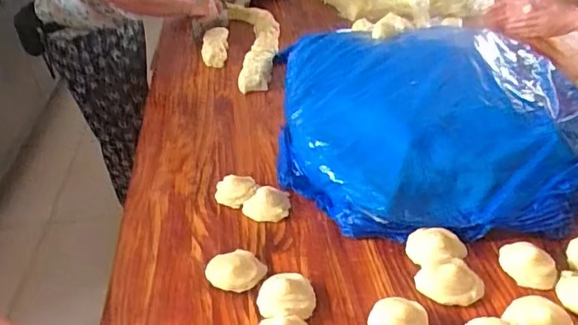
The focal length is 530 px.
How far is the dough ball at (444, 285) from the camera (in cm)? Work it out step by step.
Endpoints: (414, 281), (483, 282)
Actual span ≈ 10.1 cm
Span in the image = √((483 - 414)² + (282 - 281)²) = 69 px
Depth = focal length × actual span / span in the image = 530 × 10.1 / 69 = 77.6 cm
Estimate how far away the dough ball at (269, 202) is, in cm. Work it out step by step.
Endpoints: (242, 204), (291, 204)
Actual span ≈ 8.6 cm
Span in the image = 291 - 242 = 49 px
Depth = focal length × actual span / span in the image = 530 × 8.6 / 49 = 93.0 cm
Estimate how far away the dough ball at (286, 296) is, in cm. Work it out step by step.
Endpoints: (256, 298), (316, 298)
Actual span ≈ 8.6 cm
Span in the image = 316 - 256 = 60 px
Depth = focal length × actual span / span in the image = 530 × 8.6 / 60 = 76.0 cm
